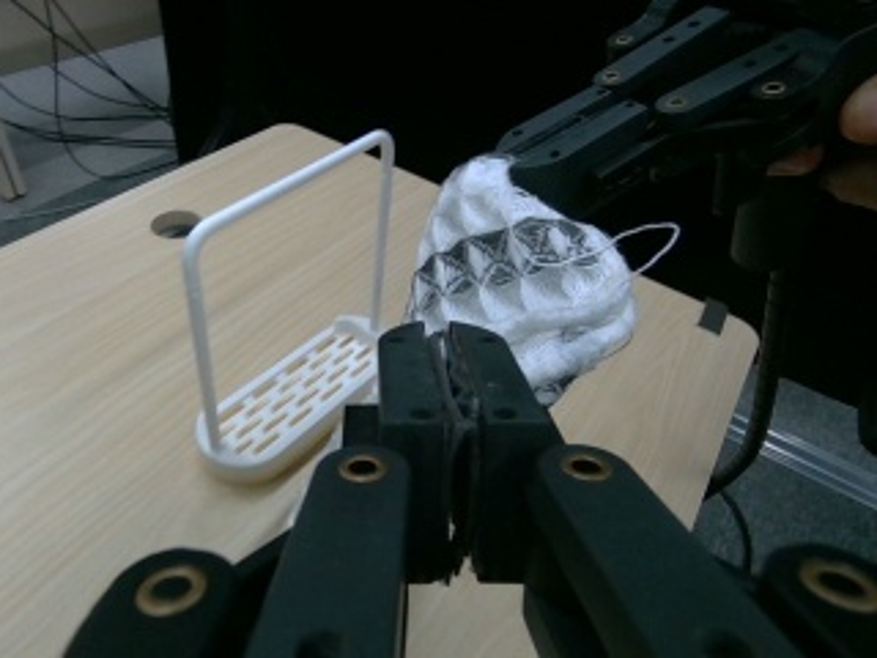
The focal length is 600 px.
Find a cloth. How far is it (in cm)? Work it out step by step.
Location: (527, 267)
Edges: (429, 223), (624, 340)
Size in pixels = √((624 − 429)² + (340 − 223)²) = 227 px
Actual size ≈ 5.9 cm
Distance from the camera = focal length × actual size ÷ size in pixels = 600 × 5.9 ÷ 227 = 15.6 cm
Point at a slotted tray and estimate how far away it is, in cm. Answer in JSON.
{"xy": [280, 393], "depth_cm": 43.2}
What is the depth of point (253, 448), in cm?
39.5
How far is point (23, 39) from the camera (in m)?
1.458
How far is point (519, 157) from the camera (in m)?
0.166
